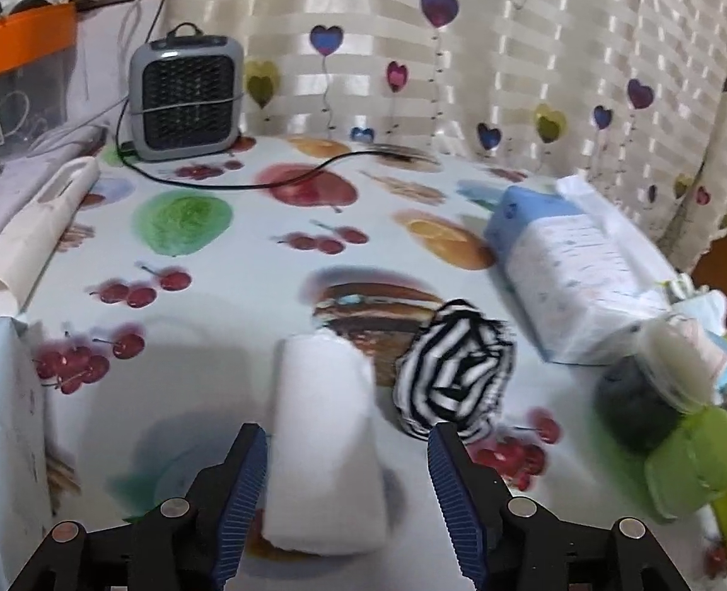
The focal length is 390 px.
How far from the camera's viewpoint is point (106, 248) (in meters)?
0.241

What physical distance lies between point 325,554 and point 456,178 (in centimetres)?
41.1

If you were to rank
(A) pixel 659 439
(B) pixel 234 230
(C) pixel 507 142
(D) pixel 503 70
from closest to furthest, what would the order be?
(A) pixel 659 439
(B) pixel 234 230
(D) pixel 503 70
(C) pixel 507 142

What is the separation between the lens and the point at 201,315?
211 mm

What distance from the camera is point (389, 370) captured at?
208 millimetres

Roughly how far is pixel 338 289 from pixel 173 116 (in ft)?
0.849

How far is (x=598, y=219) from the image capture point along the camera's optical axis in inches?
9.80

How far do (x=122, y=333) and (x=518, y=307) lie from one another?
26.6cm

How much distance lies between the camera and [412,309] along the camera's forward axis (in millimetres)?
249

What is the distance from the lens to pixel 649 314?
0.675ft

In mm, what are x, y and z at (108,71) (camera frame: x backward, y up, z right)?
(-443, 369, -393)

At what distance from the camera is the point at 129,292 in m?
0.213

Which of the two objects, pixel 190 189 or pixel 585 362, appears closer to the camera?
pixel 585 362

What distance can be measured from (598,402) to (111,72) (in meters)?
0.733

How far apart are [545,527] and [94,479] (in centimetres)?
17.4

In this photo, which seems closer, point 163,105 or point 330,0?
point 163,105

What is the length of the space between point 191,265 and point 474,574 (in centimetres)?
23.9

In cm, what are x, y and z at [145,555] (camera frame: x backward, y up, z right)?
(-5.4, -4.9, -4.2)

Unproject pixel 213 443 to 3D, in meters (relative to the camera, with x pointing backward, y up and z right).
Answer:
(-0.157, -0.066, -0.068)

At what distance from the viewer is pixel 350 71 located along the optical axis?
48.4 cm

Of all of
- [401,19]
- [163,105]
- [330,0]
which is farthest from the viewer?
[401,19]

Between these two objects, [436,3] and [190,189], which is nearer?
[190,189]

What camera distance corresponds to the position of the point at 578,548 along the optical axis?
60 millimetres
